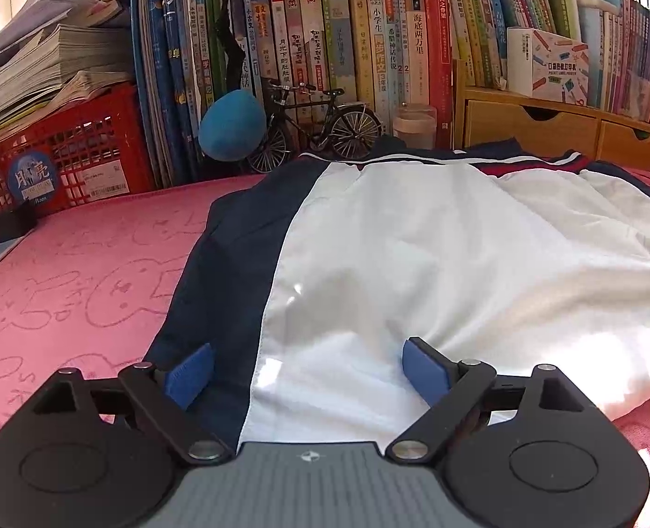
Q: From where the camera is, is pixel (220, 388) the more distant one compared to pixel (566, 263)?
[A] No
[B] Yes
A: [A]
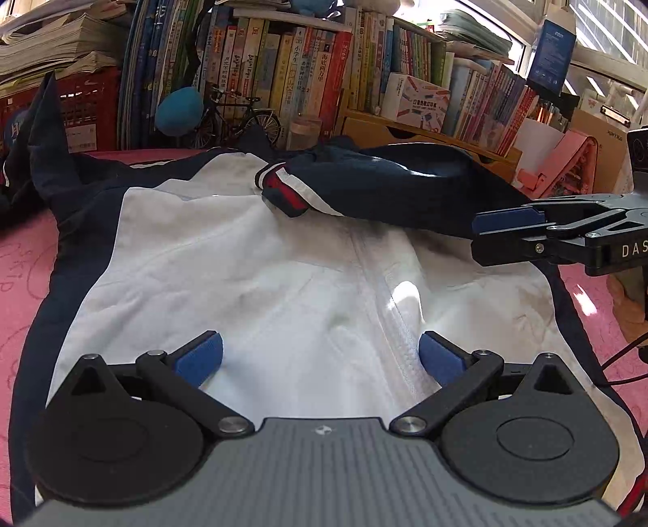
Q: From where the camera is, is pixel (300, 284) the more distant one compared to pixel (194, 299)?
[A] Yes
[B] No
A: [A]
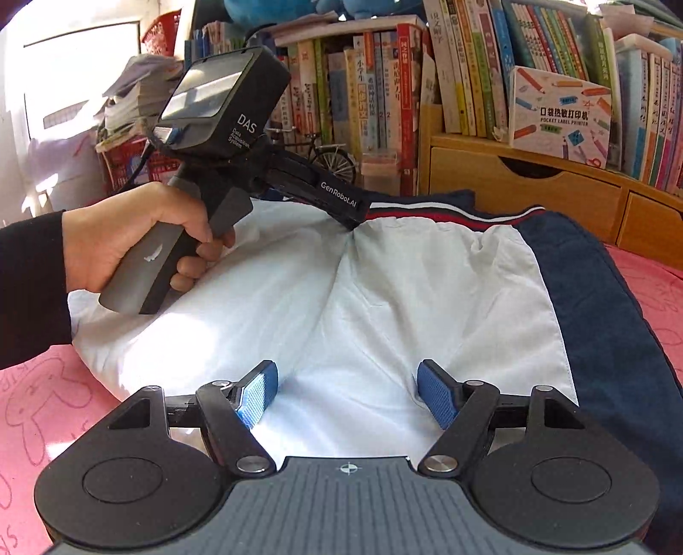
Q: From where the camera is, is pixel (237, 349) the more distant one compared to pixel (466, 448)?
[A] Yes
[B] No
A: [A]
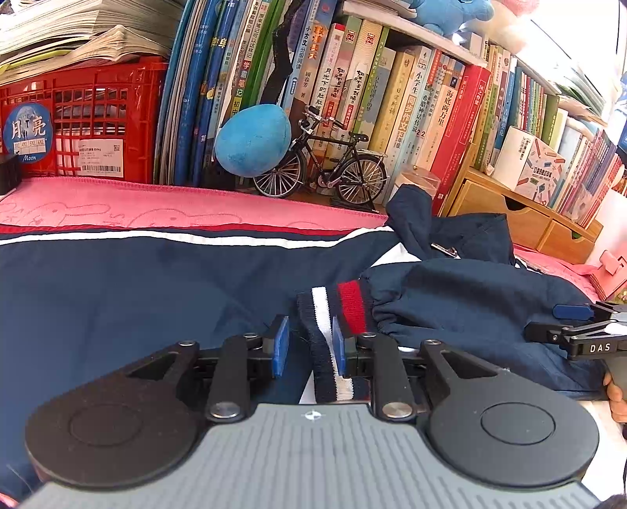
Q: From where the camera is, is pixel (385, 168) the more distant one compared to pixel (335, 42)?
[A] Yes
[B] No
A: [A]
